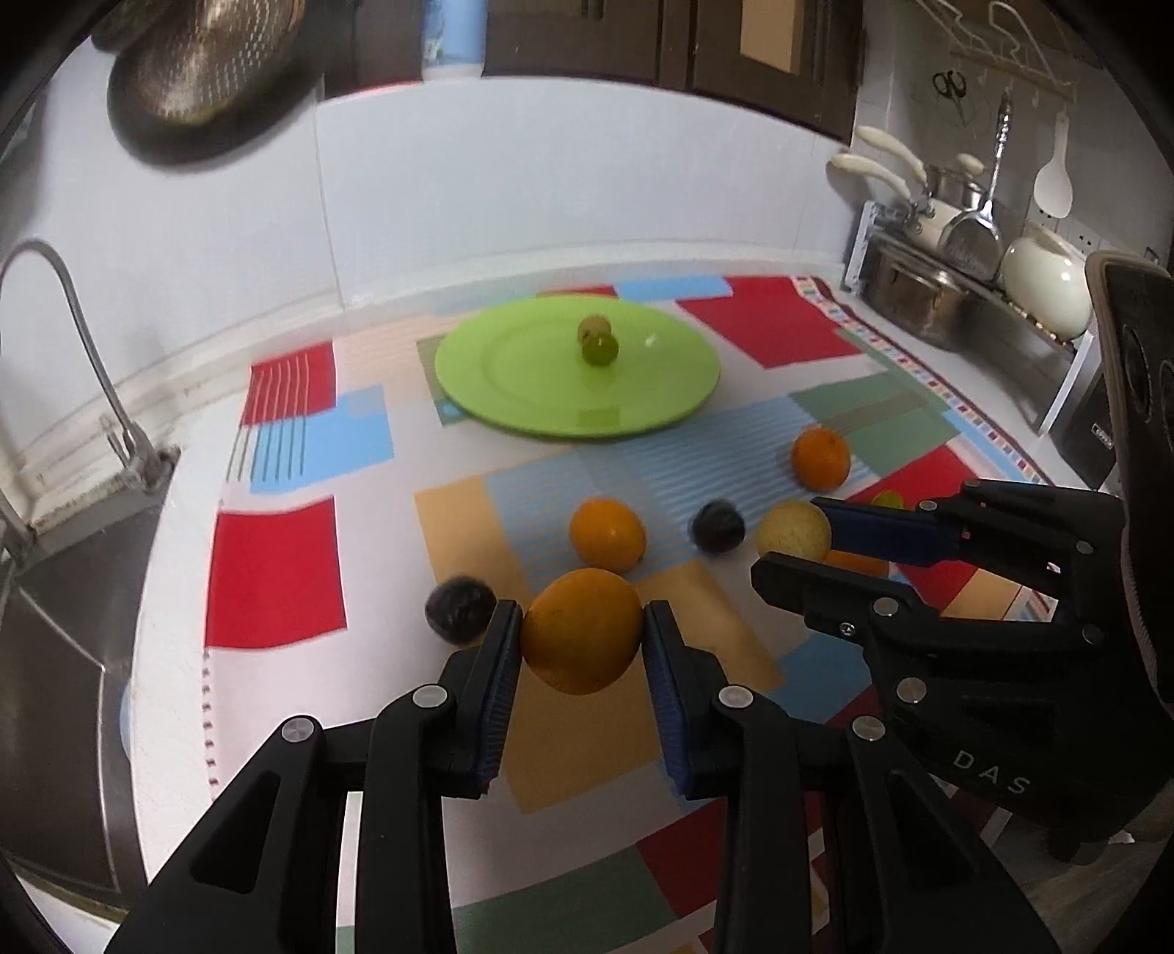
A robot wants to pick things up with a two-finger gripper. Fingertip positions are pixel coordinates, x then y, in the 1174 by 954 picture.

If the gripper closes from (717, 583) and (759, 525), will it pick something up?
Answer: No

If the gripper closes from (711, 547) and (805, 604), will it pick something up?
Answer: No

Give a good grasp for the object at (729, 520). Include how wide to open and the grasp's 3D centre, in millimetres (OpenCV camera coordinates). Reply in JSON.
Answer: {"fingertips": [[673, 520], [758, 554]], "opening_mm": 49, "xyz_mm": [71, 21, 231]}

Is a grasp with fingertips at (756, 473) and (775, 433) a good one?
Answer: No

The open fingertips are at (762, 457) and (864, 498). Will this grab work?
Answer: Yes

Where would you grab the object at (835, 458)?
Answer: [[772, 456], [856, 486]]

